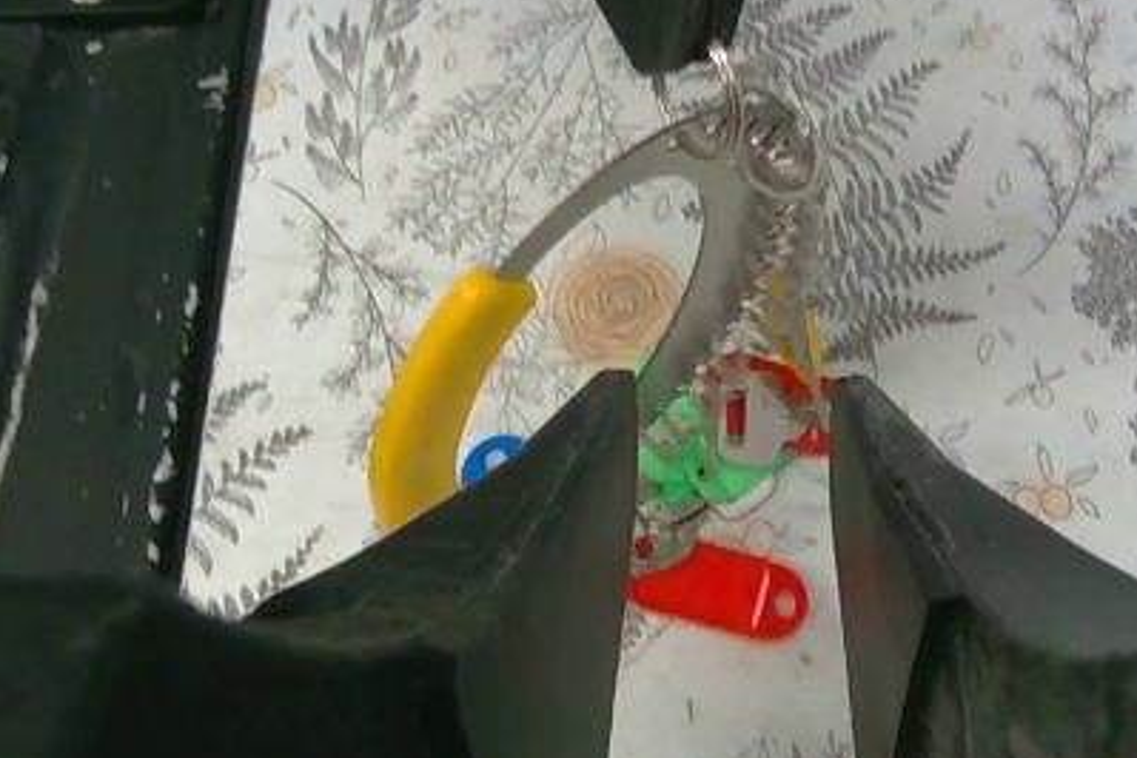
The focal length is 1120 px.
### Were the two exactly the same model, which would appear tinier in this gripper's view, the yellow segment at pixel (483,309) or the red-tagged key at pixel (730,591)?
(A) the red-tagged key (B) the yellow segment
A

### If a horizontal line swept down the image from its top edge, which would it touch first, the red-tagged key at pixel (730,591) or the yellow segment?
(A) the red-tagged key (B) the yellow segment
B

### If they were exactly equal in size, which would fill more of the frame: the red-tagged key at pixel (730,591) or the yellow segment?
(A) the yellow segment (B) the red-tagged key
A

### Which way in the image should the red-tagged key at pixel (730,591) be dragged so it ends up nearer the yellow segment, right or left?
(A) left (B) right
A

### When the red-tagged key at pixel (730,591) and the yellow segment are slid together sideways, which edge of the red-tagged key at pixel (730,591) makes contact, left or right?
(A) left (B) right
A

